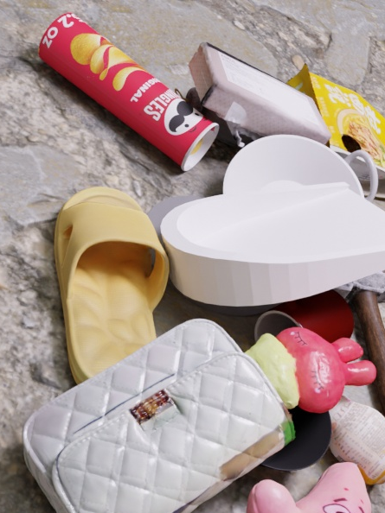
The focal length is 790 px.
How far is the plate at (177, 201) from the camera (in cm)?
90.3
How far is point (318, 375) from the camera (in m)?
0.734
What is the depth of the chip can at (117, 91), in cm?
95.5
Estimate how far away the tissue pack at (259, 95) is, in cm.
99.4
